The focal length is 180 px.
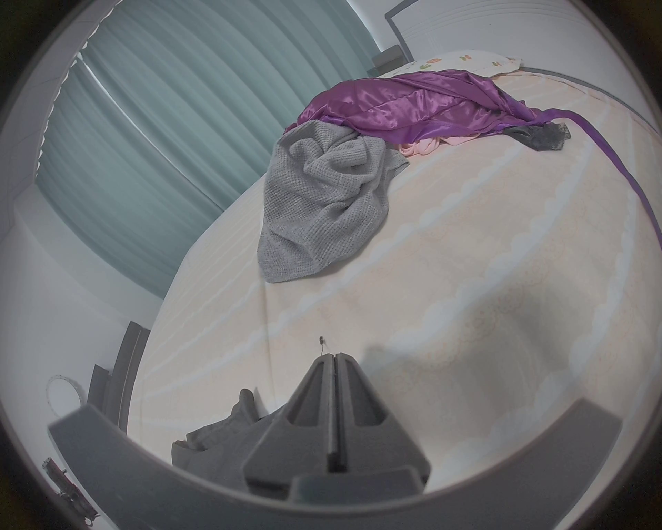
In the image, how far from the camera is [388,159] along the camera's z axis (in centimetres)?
20.7

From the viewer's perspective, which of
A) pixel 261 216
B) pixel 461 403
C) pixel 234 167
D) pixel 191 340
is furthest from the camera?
pixel 234 167

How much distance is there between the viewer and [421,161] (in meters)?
0.20

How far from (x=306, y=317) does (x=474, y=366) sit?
0.436 ft

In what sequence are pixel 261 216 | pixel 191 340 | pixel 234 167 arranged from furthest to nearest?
pixel 234 167, pixel 261 216, pixel 191 340

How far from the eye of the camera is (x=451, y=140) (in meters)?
0.18

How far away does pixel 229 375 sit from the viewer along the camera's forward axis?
170 millimetres

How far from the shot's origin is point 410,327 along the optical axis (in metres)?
0.11

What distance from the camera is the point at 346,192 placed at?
6.11 inches

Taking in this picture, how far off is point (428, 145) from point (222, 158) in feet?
4.64

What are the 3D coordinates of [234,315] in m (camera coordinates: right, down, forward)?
(-0.139, 0.072, 0.233)

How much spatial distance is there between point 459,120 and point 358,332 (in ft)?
0.95

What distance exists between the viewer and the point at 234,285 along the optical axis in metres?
0.28

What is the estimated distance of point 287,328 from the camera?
0.16 m

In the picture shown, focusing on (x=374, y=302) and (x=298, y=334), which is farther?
(x=298, y=334)

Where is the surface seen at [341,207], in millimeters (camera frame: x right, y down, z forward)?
(10, -53, 160)

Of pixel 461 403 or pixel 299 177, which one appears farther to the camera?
pixel 299 177

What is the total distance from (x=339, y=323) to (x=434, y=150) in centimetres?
25.5

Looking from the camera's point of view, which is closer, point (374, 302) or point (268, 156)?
point (374, 302)

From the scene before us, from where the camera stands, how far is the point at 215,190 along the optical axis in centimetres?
120.6

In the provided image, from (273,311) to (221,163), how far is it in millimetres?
1417

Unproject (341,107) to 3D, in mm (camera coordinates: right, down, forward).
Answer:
(13, -200, 180)

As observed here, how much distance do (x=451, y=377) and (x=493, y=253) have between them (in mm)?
87
